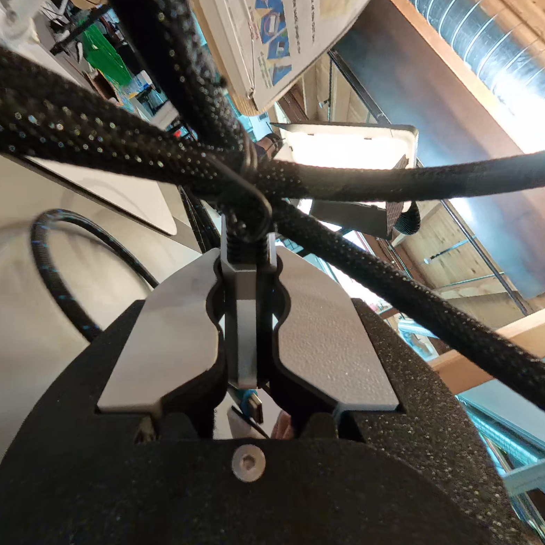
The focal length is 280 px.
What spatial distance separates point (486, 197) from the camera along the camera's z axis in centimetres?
207.1

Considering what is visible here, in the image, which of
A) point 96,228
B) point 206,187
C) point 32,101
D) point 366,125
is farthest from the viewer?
point 366,125

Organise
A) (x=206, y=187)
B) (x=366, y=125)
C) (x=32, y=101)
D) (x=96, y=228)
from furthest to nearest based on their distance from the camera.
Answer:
(x=366, y=125)
(x=96, y=228)
(x=206, y=187)
(x=32, y=101)

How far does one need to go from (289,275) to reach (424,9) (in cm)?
244.8

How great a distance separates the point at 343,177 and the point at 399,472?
57 millimetres

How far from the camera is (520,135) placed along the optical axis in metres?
1.959

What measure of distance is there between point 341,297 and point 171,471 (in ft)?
0.226

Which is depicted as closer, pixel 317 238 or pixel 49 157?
pixel 49 157

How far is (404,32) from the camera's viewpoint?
2360 mm

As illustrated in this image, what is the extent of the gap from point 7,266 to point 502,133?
108.56 inches

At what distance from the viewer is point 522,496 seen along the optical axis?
4292 mm

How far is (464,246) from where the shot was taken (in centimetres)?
430.3

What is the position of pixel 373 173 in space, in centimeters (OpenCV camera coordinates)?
(2.2, -2.2, 6.5)

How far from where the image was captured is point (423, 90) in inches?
91.02

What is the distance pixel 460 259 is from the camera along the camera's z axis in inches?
180.16

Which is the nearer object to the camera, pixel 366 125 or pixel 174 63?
pixel 174 63

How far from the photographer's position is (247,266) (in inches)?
3.62

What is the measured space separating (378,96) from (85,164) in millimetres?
2935

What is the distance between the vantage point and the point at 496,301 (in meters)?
4.240

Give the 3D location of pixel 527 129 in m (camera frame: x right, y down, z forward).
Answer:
(1.323, -0.753, 1.598)

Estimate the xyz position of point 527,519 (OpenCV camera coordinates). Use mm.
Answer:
(3615, 3540, 4380)

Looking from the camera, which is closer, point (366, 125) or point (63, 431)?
point (63, 431)

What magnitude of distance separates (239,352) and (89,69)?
207.1 centimetres
